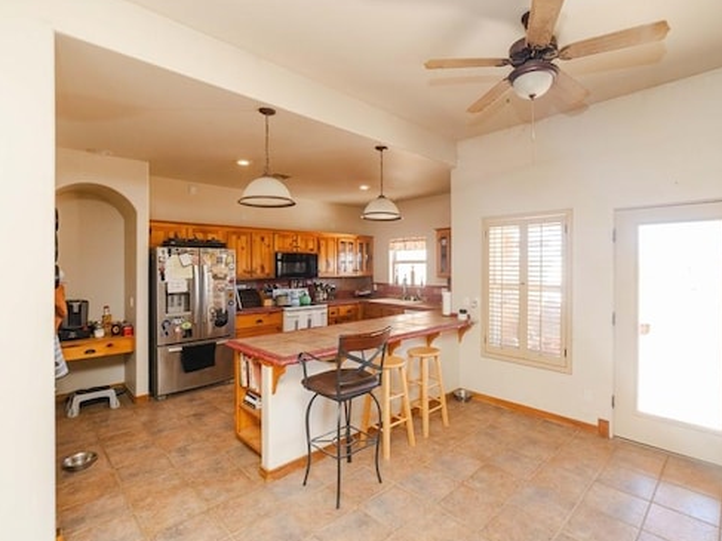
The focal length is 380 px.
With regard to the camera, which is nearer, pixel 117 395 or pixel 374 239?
pixel 117 395

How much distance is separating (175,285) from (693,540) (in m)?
5.11

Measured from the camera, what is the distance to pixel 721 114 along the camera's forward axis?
2627 millimetres

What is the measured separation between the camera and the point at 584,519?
7.17 feet

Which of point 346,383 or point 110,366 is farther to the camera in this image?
point 110,366

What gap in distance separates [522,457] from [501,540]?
102 centimetres

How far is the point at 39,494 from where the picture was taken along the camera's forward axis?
6.48ft

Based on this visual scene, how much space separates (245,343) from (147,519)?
4.06 feet

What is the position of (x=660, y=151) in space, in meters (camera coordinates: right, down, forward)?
(2.49, -0.98, 2.92)

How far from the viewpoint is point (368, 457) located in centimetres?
306

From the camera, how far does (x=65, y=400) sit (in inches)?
181

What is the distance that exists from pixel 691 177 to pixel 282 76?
3269mm

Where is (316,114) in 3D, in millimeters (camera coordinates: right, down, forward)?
(-337, -1255, 3108)

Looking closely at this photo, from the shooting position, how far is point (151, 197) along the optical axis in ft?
18.3

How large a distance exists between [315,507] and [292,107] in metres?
2.84

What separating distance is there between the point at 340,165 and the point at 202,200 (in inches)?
99.6

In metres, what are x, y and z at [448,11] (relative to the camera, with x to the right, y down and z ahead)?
(0.52, -1.50, 2.17)

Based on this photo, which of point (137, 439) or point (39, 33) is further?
point (137, 439)

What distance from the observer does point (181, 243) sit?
4924mm

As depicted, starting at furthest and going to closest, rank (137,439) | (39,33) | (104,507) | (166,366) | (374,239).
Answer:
(374,239)
(166,366)
(137,439)
(104,507)
(39,33)

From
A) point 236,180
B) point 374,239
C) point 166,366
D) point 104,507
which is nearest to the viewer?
point 104,507

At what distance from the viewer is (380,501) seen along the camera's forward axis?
2475 mm

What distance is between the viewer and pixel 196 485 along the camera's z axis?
2788mm
